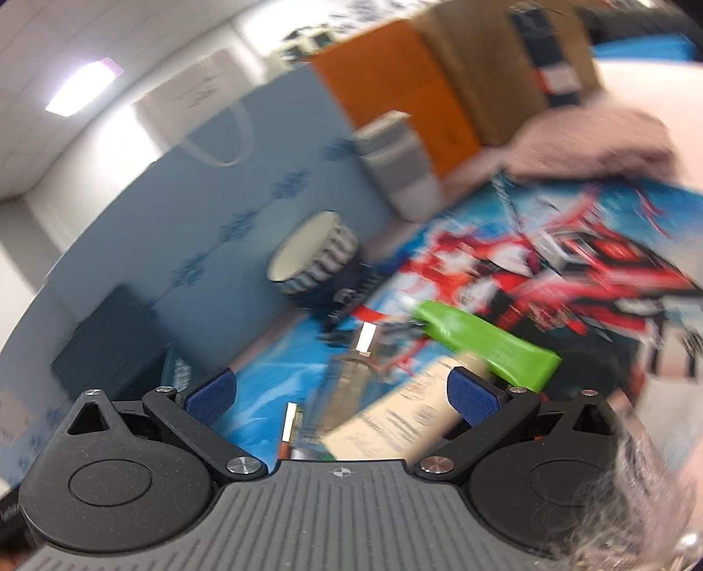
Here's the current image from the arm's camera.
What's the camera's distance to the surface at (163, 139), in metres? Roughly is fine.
About 0.34 metres from the camera.
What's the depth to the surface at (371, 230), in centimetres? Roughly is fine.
48 centimetres, roughly.
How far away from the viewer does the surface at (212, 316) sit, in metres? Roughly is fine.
The surface at (212, 316) sits about 0.42 metres away.
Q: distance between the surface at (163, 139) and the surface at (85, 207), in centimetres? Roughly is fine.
400 centimetres
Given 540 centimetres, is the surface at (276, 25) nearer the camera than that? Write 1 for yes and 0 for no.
1
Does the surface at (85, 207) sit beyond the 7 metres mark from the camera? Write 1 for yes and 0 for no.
0
